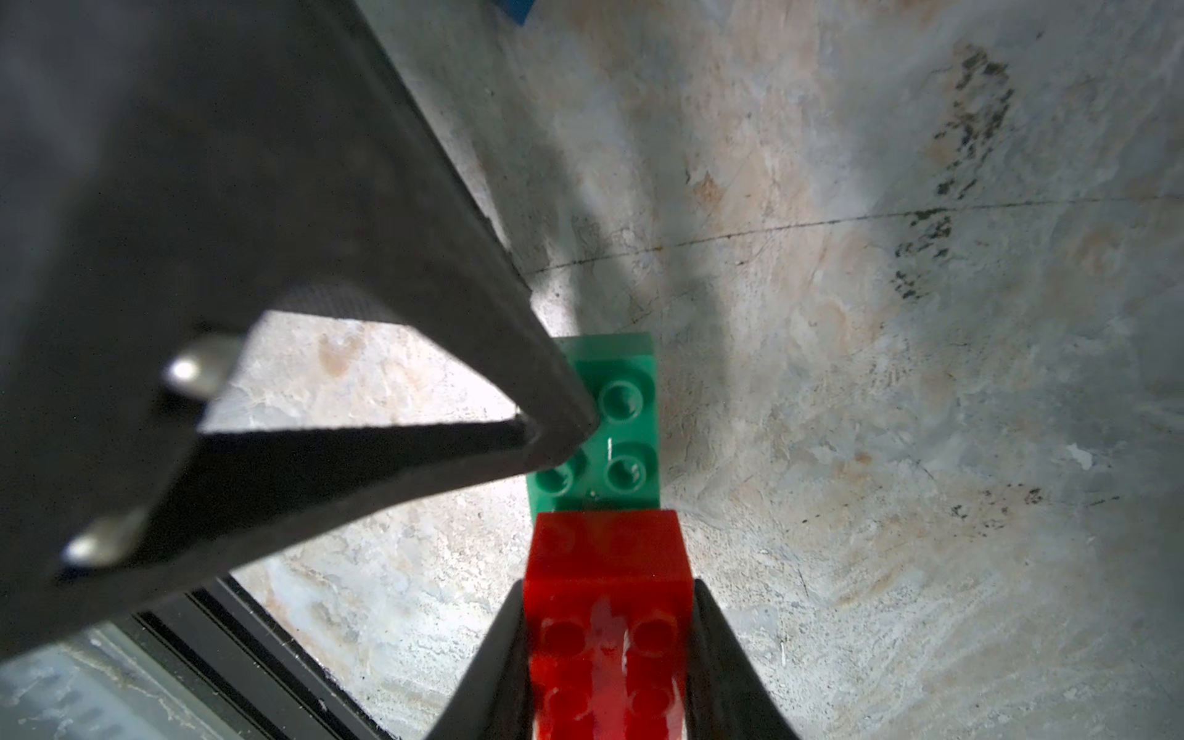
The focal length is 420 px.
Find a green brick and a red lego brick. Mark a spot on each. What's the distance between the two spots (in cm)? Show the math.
Green brick: pixel (610, 473), depth ≈ 9.3 cm
Red lego brick: pixel (606, 587), depth ≈ 7.7 cm
Gap across the image ≈ 1.6 cm
Depth gap = 9.3 - 7.7 = 1.6 cm
Straight-line distance = sqrt(gap across the image^2 + depth gap^2) = sqrt(1.6^2 + 1.6^2) = 2.3 cm
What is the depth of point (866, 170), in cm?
11.0
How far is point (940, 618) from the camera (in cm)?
15.2
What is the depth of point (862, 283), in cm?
11.8
